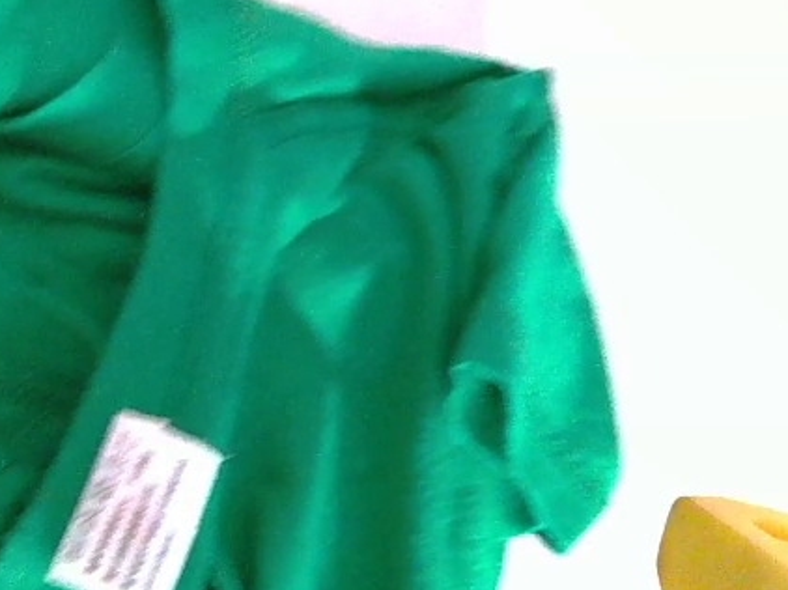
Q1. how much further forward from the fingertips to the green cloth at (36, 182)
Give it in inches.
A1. 4.0 inches

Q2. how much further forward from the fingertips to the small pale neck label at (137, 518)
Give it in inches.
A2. 1.0 inches

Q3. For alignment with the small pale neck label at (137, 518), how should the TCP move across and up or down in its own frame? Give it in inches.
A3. 1.2 inches to the left, 0.9 inches down

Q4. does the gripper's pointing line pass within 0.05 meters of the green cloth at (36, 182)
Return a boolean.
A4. False

